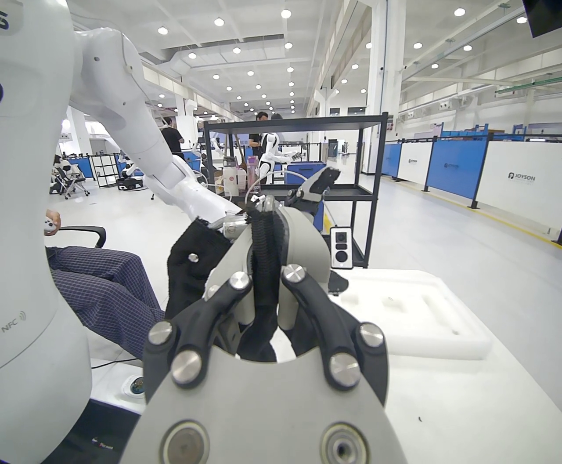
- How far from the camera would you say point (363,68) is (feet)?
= 16.5
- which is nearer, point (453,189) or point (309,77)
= point (453,189)
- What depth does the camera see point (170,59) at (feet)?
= 17.8
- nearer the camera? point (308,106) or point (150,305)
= point (150,305)
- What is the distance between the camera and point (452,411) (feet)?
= 0.9
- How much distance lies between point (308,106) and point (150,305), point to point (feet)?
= 22.2
